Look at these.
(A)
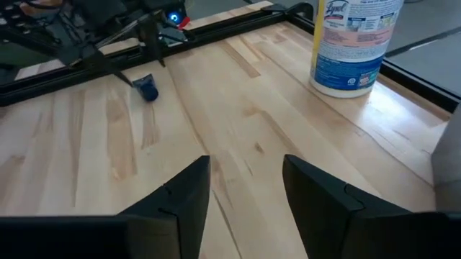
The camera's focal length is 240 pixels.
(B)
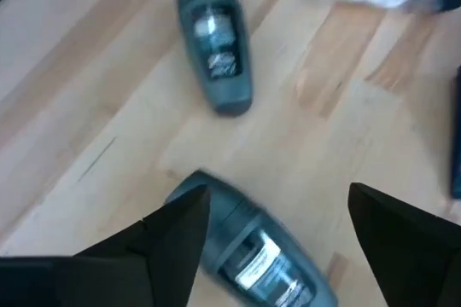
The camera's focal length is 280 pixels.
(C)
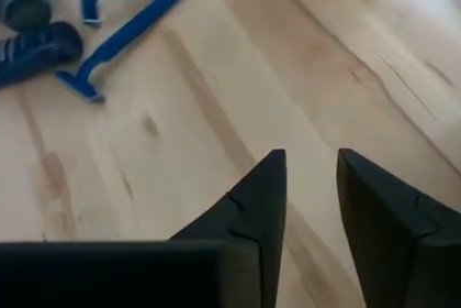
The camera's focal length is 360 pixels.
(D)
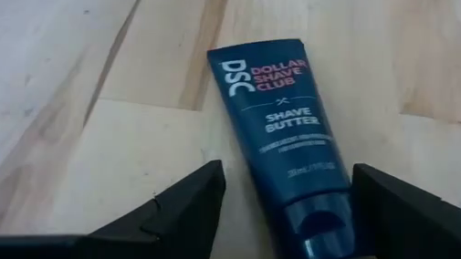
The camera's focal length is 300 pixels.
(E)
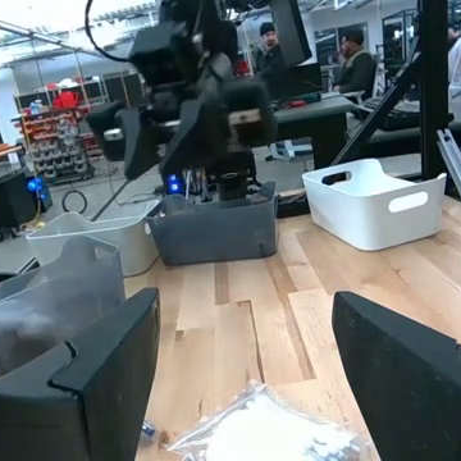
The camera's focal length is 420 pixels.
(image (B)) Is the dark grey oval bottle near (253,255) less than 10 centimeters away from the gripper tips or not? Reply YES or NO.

YES

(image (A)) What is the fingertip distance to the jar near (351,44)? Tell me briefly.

The jar near (351,44) is 29.9 centimeters away.

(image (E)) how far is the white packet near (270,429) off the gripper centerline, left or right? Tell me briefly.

It's 2.8 centimeters to the right.

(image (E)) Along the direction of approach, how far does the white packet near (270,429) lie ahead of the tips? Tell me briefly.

It's 10.9 centimeters.

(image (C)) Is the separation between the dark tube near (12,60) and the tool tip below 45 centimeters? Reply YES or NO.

YES

